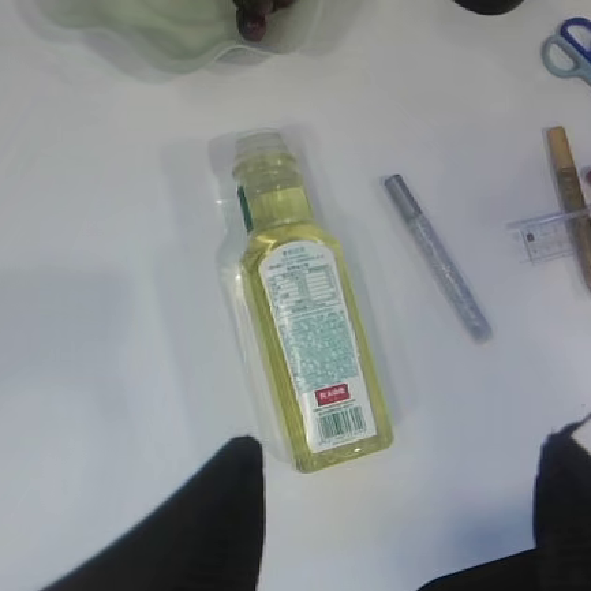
* **the yellow bottle @ column 305, row 336 ahead of fingertips along the approach axis:** 24.1 centimeters
* **the yellow bottle @ column 305, row 336 left or right of hand:** left
